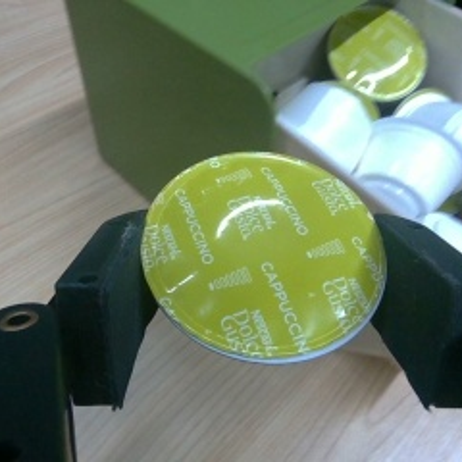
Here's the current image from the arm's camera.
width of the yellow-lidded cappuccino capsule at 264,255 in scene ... 5.4 centimeters
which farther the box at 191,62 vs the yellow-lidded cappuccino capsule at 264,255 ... the box
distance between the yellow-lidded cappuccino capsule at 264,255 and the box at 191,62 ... 9.8 centimeters
